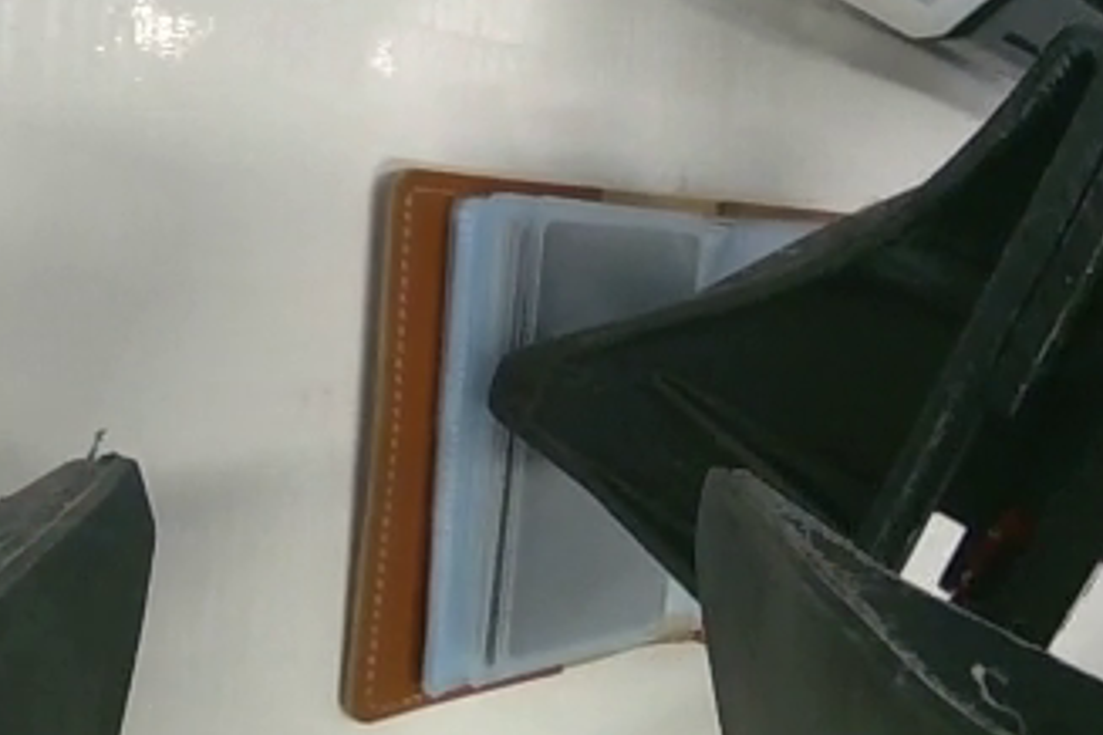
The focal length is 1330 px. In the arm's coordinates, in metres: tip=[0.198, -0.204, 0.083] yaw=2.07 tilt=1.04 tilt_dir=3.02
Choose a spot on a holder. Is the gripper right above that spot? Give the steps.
Holder: pixel (399, 466)
Spot straight below the gripper: (91, 403)
Offset right in the image: about 0.061 m
Offset up in the image: about -0.018 m
Image right, in the arm's axes = (cos(yaw), sin(yaw)) = (cos(2.07), sin(2.07)) = (-0.479, 0.878)
Image up, in the arm's axes = (-sin(yaw), cos(yaw)) = (-0.878, -0.479)
Move = offset right * image right + offset up * image up = 0.061 * (-0.479, 0.878) + (-0.018) * (-0.878, -0.479) = (-0.013, 0.062) m
Target = tip + move = (0.198, -0.204) + (-0.013, 0.062) = (0.185, -0.142) m
Distance to move = sqrt((-0.013)^2 + 0.062^2) = 0.063 m
Lined up (within 0.02 m)? 0.063 >= 0.02, so no
